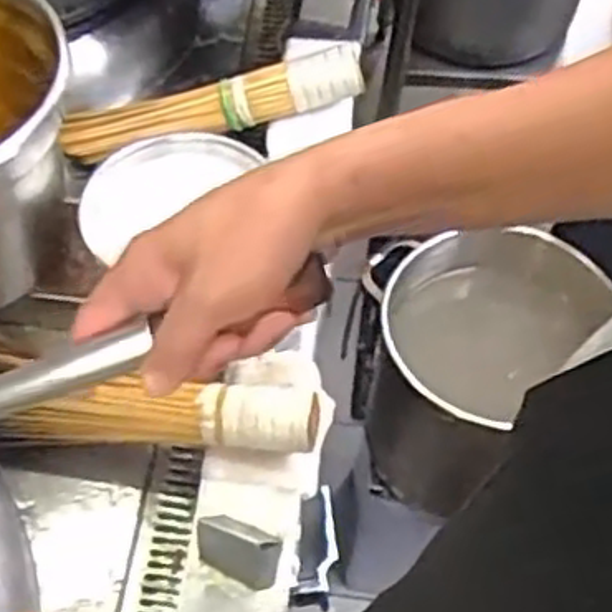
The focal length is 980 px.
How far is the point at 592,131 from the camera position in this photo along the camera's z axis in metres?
0.466

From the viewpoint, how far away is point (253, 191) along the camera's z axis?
446 mm

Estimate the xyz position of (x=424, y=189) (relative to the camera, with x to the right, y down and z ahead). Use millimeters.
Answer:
(53, -53, 467)

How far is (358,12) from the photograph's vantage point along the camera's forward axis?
3.328 ft

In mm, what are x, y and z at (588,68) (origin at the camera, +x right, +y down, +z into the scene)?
(126, -106, 473)

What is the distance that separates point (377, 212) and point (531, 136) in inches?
2.99

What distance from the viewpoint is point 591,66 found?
0.474 metres

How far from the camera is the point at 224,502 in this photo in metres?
0.749

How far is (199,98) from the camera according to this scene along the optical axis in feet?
3.082

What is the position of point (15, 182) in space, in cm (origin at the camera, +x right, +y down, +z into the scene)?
(-21.6, -9.1, 71.6)

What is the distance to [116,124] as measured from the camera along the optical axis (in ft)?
3.136

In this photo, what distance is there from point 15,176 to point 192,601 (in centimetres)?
33.9

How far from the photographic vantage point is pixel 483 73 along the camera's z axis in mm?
1742

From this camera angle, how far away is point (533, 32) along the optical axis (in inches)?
64.61
